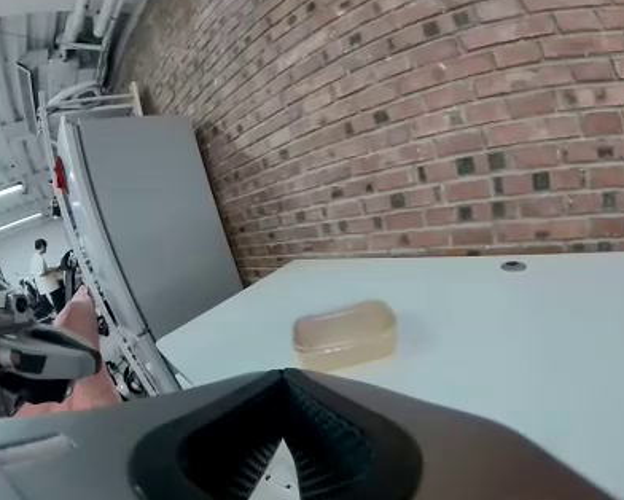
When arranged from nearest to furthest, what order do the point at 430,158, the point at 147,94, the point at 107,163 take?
the point at 430,158 → the point at 107,163 → the point at 147,94

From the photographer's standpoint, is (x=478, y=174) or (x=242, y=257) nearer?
(x=478, y=174)

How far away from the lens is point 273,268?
1.065m

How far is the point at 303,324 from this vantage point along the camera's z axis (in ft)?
1.372

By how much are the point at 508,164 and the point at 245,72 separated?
89.5 centimetres

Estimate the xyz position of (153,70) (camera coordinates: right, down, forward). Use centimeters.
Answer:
(-92.6, -109.0, 107.1)

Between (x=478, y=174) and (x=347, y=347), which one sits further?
(x=478, y=174)

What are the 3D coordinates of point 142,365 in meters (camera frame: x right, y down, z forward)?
(-0.824, 0.571, 0.946)

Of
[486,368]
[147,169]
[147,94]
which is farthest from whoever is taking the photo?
[147,94]

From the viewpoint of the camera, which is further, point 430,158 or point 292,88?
point 292,88

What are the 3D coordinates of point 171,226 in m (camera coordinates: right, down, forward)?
(-0.558, -0.094, 0.861)

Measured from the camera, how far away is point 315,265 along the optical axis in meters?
0.844

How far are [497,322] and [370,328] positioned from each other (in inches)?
8.41

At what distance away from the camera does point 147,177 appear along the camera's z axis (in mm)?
784

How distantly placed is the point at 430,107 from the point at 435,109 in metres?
0.012

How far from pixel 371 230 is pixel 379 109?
0.350 m

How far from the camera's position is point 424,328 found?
0.380 m

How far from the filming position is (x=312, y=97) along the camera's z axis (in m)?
0.679

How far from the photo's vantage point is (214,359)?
0.434m

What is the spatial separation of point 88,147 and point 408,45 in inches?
40.52

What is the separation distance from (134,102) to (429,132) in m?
1.617

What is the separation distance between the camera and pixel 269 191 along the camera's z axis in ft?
3.009

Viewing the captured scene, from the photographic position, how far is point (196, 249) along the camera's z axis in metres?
0.954
